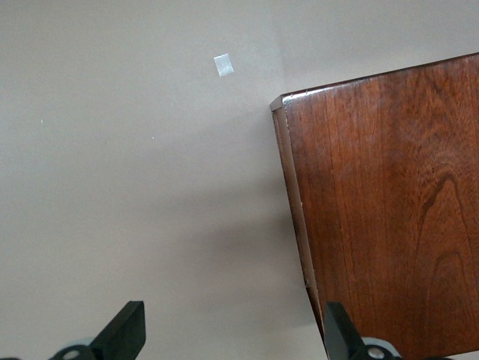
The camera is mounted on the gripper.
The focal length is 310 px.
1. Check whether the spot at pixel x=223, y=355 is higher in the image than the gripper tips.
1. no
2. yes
1.
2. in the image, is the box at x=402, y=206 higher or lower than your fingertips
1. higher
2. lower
1.
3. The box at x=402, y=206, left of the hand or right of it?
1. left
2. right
2.
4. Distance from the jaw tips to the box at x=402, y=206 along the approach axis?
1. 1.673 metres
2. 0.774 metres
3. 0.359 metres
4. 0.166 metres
4.
